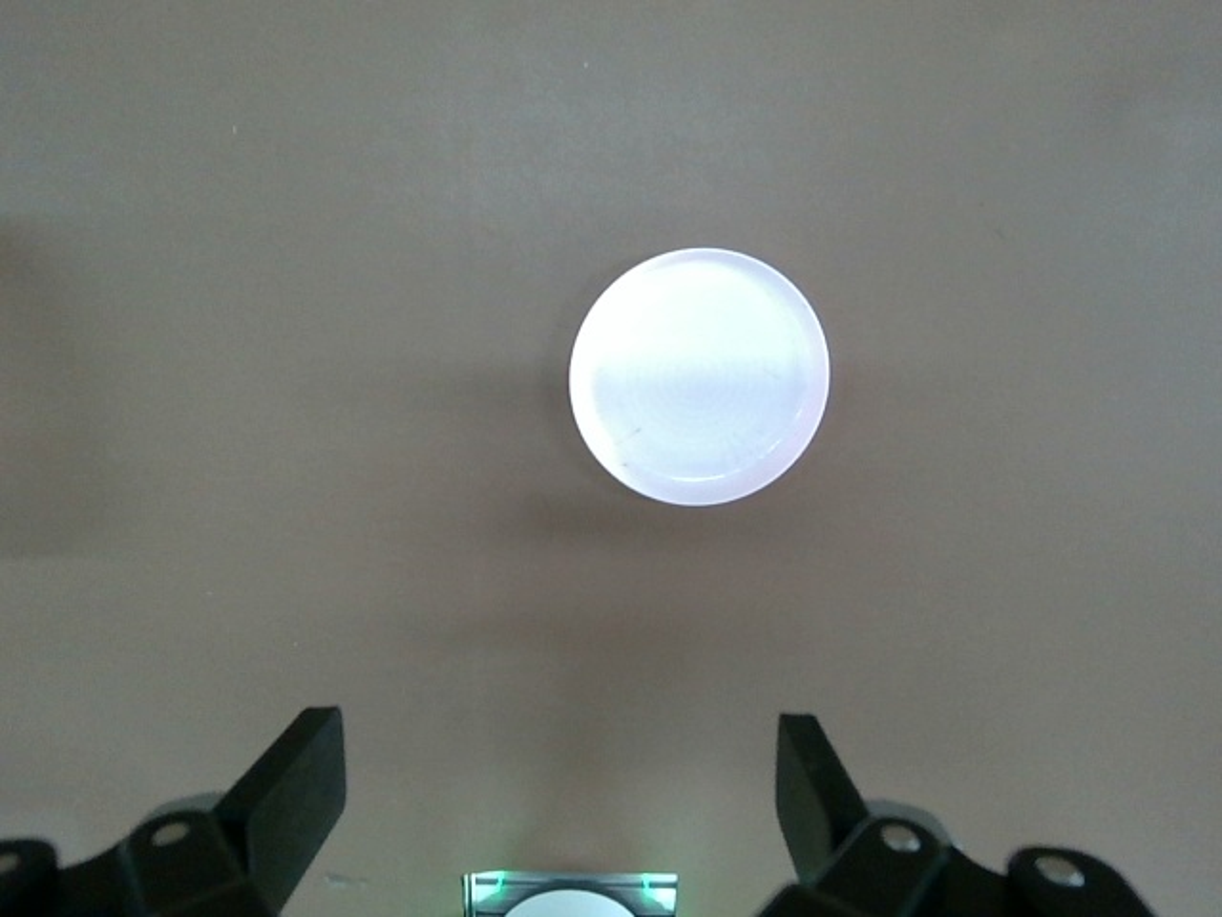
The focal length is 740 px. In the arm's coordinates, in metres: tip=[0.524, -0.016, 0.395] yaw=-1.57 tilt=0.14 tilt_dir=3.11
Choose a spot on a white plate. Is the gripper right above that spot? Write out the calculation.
White plate: at (697, 371)
Where the gripper would land: (597, 409)
Gap right in the image ≈ 0.074 m
Gap up in the image ≈ 0.026 m
Image right, in the arm's axes = (cos(yaw), sin(yaw)) = (cos(-1.57), sin(-1.57)) = (0.001, -1.000)
Image up, in the arm's axes = (-sin(yaw), cos(yaw)) = (1.000, 0.001)
Move = gap right × image right + gap up × image up = 0.074 × (0.001, -1.000) + 0.026 × (1.000, 0.001) = (0.026, -0.074) m
Target = tip + move = (0.524, -0.016) + (0.026, -0.074) = (0.550, -0.090) m
Length of the move = √(0.026² + (-0.074)²) = 0.078 m
Lined up (within 0.02 m)? 0.078 ≥ 0.02, so no
